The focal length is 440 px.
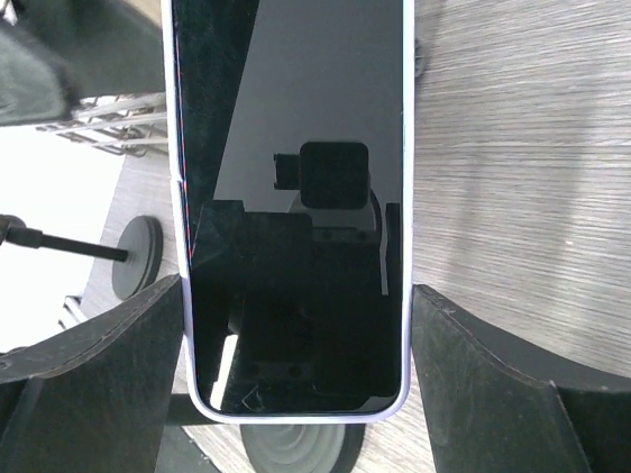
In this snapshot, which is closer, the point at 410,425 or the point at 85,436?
the point at 85,436

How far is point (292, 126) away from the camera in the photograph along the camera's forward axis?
132mm

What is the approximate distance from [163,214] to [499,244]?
41.6cm

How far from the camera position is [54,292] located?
71.6 centimetres

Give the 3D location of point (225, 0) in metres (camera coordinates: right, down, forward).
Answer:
(-0.027, -0.069, 0.128)

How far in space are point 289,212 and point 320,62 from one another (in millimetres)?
46

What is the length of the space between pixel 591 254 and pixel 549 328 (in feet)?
0.13

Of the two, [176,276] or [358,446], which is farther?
[358,446]

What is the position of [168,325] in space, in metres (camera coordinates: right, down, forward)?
(-0.043, 0.026, 0.127)

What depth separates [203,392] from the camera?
14.4cm

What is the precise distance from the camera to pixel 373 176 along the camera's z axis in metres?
0.13

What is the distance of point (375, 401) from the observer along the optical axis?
14.3cm

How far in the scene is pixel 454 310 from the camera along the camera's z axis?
0.11m

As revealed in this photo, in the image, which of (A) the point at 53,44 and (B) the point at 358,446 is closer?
(A) the point at 53,44

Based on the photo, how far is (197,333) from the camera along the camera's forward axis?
141 mm

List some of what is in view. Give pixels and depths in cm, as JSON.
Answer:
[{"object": "phone stand", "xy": [300, 464], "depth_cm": 27.5}]

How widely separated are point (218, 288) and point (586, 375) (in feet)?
0.33

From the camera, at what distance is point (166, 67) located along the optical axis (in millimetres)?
132
